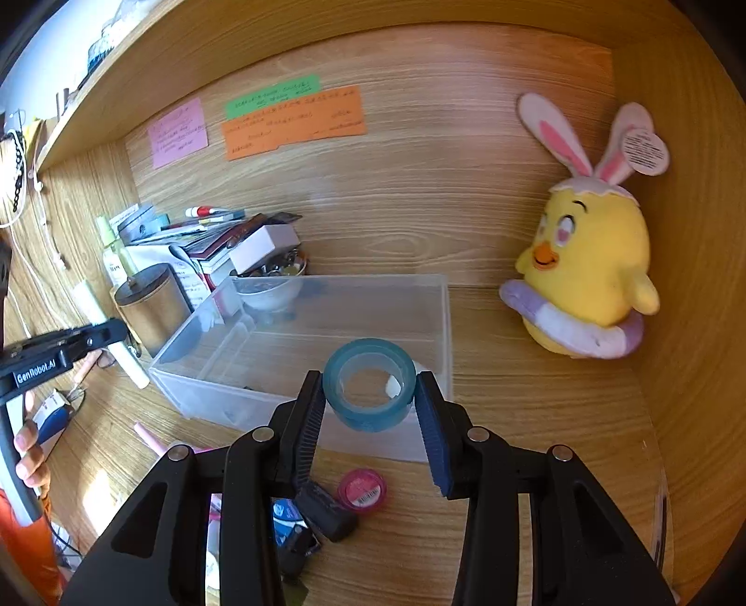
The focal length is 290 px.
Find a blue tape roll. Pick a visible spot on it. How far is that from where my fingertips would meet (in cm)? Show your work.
Where the fingertips would meet: pixel (370, 388), depth ≈ 12.9 cm
Blue tape roll: pixel (361, 354), depth ≈ 11.9 cm
Ahead = object depth − fingertip depth = 11.9 − 12.9 = -1.0 cm
Right of the fingertips ≈ -0.4 cm
Down from the fingertips ≈ -1.8 cm
Straight-line distance = √(ahead² + right² + down²) = √((-1.0)² + (-0.4)² + (-1.8)²) = 2.1 cm
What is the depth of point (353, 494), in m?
0.17
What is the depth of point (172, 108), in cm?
29.2
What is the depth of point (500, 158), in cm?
27.3
